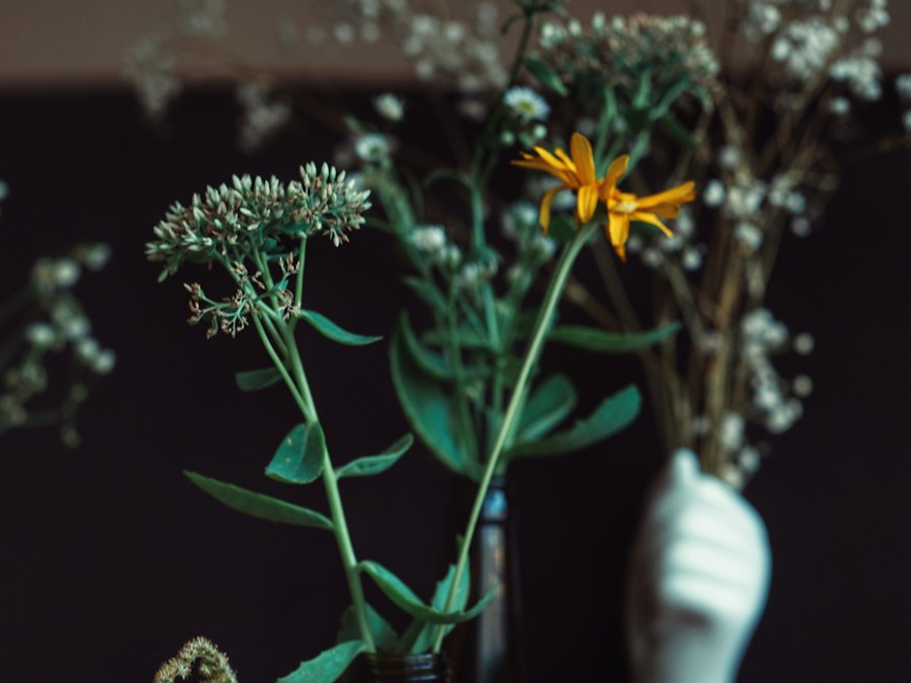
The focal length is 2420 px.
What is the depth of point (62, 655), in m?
1.315
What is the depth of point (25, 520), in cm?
133.8
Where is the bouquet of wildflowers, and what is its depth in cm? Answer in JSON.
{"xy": [304, 453], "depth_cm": 81.7}
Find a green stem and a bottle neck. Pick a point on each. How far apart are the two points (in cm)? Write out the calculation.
Green stem: at (515, 408), depth ~ 87.2 cm
Bottle neck: at (494, 618), depth ~ 94.0 cm
Difference in the image plane ~ 7.9 cm
Depth difference = 94.0 - 87.2 = 6.8 cm
Total distance = sqrt(difference in the image plane**2 + depth difference**2) = sqrt(7.9**2 + 6.8**2) = 10.4 cm
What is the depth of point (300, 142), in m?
1.265
